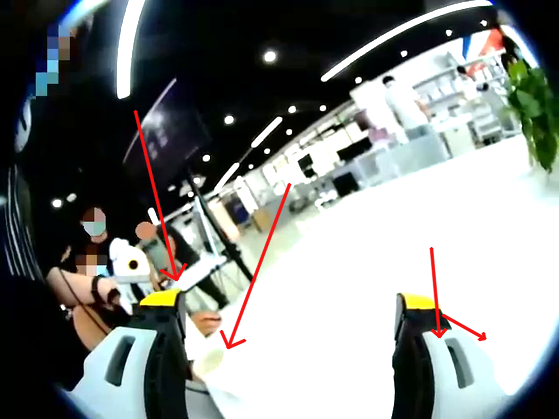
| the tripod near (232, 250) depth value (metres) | 0.78 |
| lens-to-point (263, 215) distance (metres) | 5.31 |
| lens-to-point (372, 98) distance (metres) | 3.80 |
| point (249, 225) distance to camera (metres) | 5.30 |
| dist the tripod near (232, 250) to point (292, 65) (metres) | 3.34 |
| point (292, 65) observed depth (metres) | 2.56 |
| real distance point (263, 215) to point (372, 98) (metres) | 4.48 |
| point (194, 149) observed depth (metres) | 0.55 |
